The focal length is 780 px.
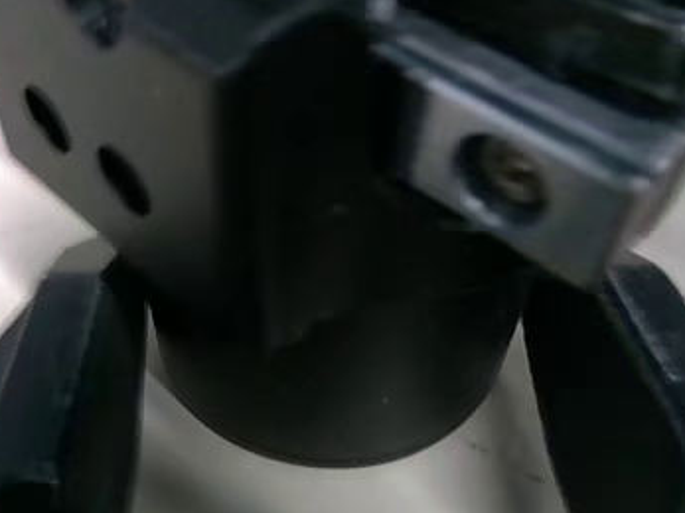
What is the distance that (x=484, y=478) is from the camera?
3.67 inches

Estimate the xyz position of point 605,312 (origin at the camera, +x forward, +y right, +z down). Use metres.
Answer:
(0.073, 0.023, 0.005)

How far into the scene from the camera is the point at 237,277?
59 millimetres

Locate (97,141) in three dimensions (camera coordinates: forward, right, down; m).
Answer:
(0.059, -0.019, -0.009)

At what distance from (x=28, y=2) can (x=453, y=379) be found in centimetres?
5.3

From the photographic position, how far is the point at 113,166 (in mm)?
62

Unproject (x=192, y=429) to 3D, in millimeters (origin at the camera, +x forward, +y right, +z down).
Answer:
(95, -18, 21)

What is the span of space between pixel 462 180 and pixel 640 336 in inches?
1.01

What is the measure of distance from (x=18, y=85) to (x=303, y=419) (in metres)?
0.042

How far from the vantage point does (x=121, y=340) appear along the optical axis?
72mm

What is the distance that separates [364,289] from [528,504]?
4.2 centimetres

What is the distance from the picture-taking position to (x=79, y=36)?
5.5 cm

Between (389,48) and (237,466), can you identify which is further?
(237,466)

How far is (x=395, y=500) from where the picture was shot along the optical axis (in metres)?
0.091

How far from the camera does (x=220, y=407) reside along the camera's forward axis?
0.275ft

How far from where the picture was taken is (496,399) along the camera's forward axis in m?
0.099

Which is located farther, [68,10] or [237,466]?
[237,466]

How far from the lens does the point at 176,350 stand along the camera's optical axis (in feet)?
0.261
